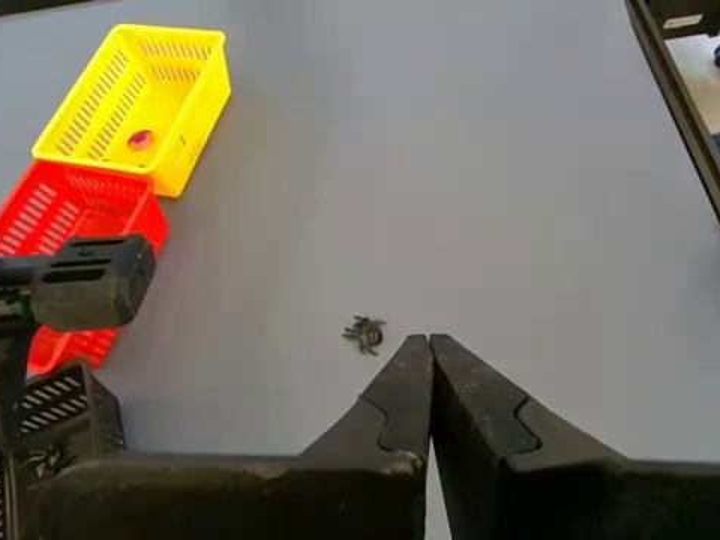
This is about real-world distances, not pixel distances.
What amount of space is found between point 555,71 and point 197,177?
0.328m

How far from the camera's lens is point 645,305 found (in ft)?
1.071

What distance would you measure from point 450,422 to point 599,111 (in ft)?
1.316

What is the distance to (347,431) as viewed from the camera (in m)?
0.063

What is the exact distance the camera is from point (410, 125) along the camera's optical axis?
420 mm

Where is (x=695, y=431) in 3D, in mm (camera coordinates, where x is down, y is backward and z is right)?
(99, -290, 205)

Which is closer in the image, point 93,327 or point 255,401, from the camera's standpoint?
point 93,327

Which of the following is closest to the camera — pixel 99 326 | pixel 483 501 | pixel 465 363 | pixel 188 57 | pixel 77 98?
pixel 483 501

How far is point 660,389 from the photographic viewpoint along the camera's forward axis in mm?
302

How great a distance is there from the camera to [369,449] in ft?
0.191

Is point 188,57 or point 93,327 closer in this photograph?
point 93,327

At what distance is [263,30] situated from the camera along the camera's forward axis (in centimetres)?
49.6

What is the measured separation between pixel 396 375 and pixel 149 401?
31.6cm

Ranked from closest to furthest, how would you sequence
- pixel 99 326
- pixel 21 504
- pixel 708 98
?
1. pixel 99 326
2. pixel 21 504
3. pixel 708 98

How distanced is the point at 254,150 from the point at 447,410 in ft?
1.274

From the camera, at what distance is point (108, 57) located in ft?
1.445

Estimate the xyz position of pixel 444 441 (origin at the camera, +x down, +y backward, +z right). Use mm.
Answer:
(30, -84, 15)

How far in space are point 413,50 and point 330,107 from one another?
0.099 meters

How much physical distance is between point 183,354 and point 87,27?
0.412 meters

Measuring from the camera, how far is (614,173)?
37.4 cm

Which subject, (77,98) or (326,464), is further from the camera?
(77,98)

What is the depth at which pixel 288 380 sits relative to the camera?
339 millimetres

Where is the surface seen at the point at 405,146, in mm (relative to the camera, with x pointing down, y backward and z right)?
(-104, -411, 39)
